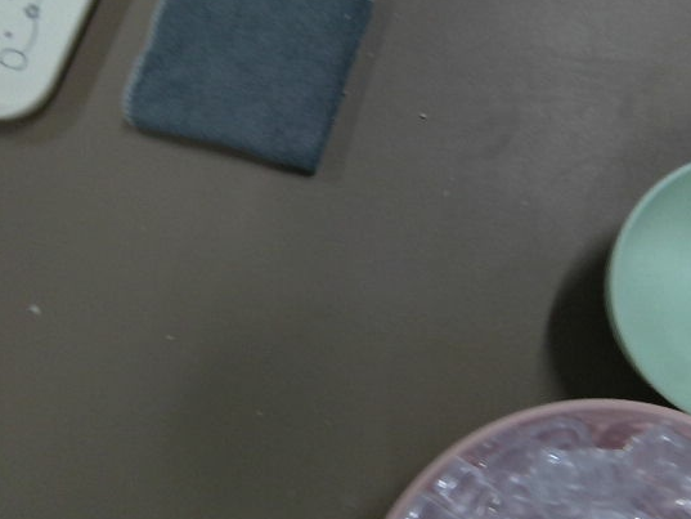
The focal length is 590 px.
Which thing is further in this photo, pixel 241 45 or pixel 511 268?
pixel 241 45

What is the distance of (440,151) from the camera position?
1.159 feet

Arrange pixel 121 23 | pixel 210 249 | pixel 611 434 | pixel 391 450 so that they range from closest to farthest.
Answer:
pixel 611 434 → pixel 391 450 → pixel 210 249 → pixel 121 23

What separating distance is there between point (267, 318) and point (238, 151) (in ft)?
0.34

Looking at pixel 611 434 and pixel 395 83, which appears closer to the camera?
pixel 611 434

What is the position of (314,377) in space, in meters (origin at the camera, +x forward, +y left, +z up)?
(0.341, 0.018, -0.068)

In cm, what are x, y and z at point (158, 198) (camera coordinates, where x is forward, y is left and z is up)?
(36.3, 11.2, 3.6)

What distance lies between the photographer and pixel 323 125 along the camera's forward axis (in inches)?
13.76

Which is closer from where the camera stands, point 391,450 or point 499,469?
point 499,469

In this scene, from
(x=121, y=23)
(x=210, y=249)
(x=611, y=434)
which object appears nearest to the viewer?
(x=611, y=434)

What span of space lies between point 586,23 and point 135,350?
1.089ft

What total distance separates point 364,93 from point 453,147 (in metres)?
0.06

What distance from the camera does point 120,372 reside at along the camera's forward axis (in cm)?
35.1

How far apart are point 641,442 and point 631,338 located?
6.8 cm

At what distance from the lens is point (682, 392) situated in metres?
0.30

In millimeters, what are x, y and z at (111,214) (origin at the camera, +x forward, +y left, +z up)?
(365, 141, 27)

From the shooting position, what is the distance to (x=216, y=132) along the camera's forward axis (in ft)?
1.16

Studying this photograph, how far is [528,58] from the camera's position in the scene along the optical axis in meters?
0.36

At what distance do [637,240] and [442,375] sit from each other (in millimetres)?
127

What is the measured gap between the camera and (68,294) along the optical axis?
360mm

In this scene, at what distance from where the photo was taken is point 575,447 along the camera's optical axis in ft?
0.86

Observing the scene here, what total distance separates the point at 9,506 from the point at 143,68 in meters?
0.27

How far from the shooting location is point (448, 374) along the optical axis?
1.098ft
